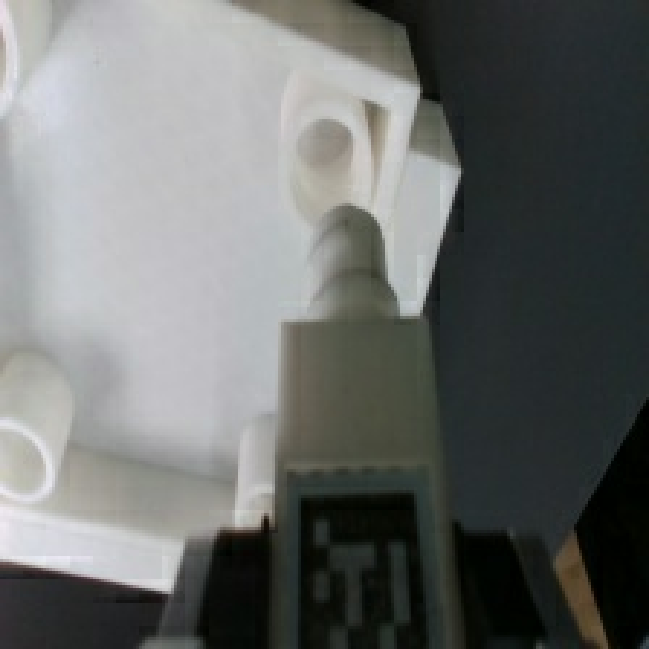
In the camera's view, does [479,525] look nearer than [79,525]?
No

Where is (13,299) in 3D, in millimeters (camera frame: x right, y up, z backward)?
(-140, 5, -202)

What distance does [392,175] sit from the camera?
0.166 meters

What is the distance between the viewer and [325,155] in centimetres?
18.4

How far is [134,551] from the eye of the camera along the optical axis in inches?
9.07

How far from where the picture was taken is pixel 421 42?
175 millimetres

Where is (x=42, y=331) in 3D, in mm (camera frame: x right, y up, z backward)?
(-130, -3, -208)

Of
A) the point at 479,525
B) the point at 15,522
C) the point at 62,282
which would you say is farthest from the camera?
the point at 479,525

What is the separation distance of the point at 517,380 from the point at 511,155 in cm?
7.8

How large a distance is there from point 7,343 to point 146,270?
0.070m

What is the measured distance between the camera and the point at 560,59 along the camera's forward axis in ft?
0.592

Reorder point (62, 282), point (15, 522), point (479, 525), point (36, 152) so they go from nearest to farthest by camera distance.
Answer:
1. point (36, 152)
2. point (62, 282)
3. point (15, 522)
4. point (479, 525)

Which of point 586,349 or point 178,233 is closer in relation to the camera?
point 178,233

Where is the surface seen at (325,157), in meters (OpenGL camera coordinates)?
(-0.001, 0.037, -0.185)

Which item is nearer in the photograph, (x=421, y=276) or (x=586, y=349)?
(x=421, y=276)

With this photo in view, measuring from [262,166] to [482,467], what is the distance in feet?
0.542

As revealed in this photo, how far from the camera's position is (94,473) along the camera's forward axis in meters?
0.231

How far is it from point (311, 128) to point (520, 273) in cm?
10.8

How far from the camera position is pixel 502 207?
203 millimetres

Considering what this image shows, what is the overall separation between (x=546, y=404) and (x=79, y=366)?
23.8cm

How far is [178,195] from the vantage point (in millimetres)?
187

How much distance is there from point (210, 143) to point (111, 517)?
0.119 metres

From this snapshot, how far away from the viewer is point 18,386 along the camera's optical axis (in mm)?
202
